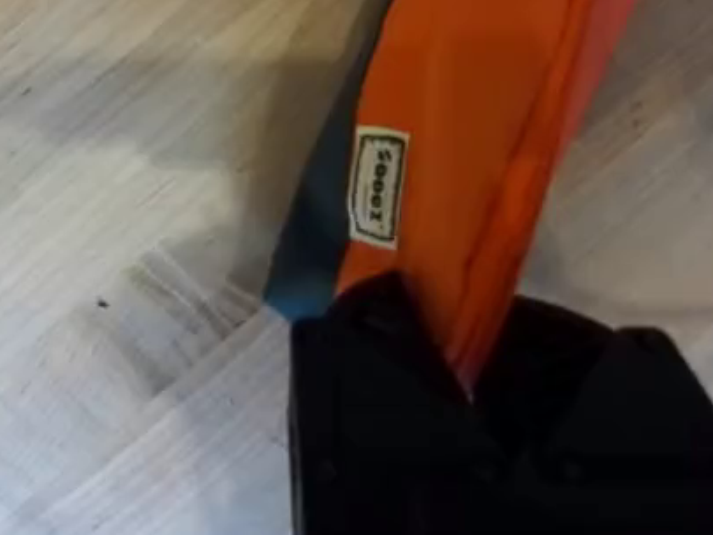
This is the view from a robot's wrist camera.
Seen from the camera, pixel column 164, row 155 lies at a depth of 244 mm.
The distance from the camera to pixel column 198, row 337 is 255 mm.
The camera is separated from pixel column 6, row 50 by 228 mm.
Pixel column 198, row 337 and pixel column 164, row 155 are 74 mm apart.
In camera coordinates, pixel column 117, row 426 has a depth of 250 mm.
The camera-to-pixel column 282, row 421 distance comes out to 267 mm.
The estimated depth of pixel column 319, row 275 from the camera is 254 mm.
